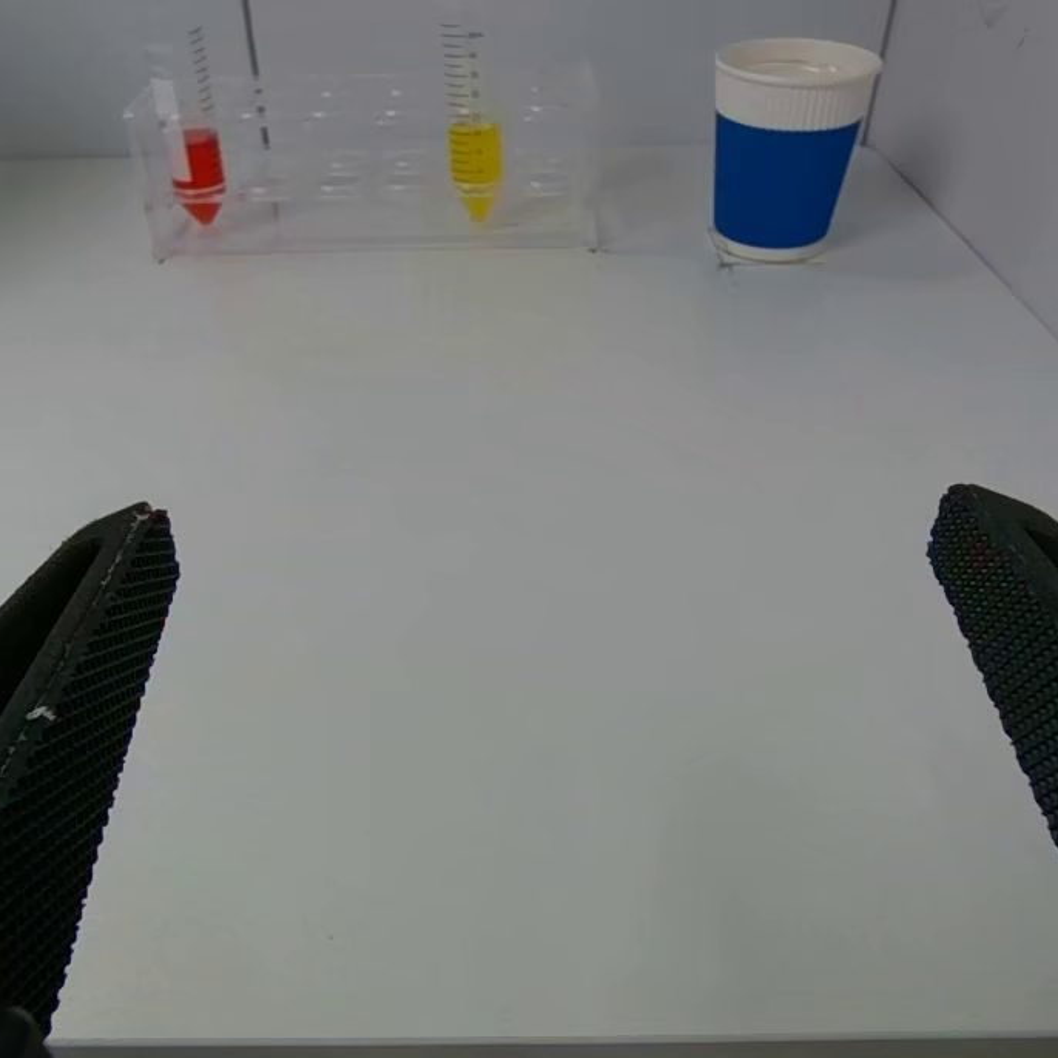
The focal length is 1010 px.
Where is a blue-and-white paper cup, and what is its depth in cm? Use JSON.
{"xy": [795, 82], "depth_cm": 44.9}
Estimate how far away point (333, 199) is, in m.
0.58
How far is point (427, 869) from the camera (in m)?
0.24
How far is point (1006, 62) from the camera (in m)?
0.48
